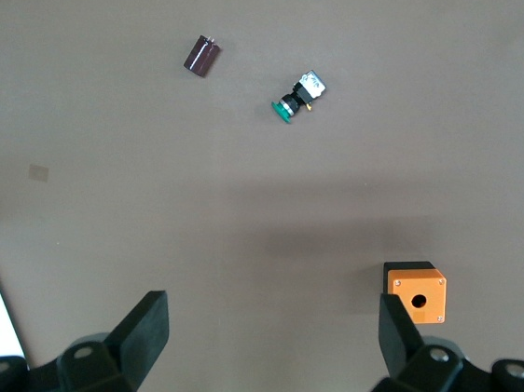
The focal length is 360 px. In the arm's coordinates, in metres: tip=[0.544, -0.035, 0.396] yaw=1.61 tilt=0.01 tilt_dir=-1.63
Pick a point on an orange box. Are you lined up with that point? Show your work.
Orange box: pixel (420, 284)
Where the gripper would land: (293, 179)
Error right in the picture ~ 0.181 m
Error up in the picture ~ -0.149 m
Picture right, in the arm's axes = (cos(yaw), sin(yaw)) = (cos(1.61), sin(1.61)) = (-0.039, 0.999)
Picture up, in the arm's axes = (-sin(yaw), cos(yaw)) = (-0.999, -0.039)
Move = error right * picture right + error up * picture up = 0.181 * (-0.039, 0.999) + (-0.149) * (-0.999, -0.039) = (0.142, 0.187) m
Target = tip + move = (0.544, -0.035) + (0.142, 0.187) = (0.686, 0.152) m
Distance to move = sqrt(0.142**2 + 0.187**2) = 0.235 m
Lined up (within 0.02 m)? 0.235 >= 0.02, so no
